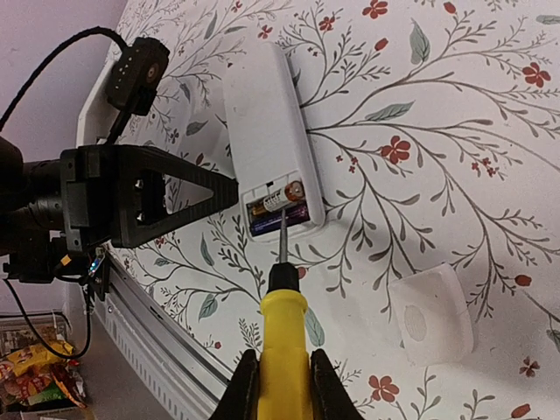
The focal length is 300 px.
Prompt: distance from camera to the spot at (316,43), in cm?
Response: Its depth is about 18.0cm.

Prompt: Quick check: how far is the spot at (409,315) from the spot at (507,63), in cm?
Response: 13.8cm

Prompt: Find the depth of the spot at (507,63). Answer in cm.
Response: Looks like 10.9cm.

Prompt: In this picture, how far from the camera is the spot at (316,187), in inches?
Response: Estimated at 6.7in.

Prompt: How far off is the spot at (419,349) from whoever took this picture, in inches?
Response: 5.1in from the camera.

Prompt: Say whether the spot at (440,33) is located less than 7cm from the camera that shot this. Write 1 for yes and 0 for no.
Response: 0

